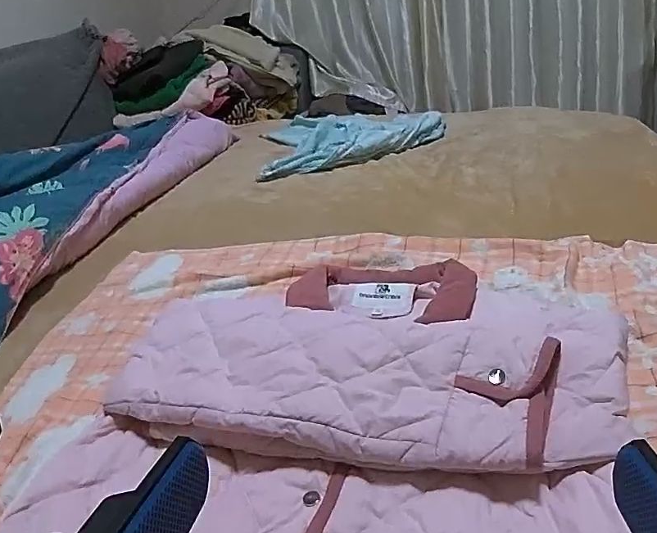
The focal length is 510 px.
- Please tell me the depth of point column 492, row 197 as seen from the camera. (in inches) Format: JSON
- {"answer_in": 36}
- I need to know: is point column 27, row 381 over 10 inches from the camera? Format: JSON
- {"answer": true}
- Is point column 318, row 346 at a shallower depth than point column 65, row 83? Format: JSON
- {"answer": true}
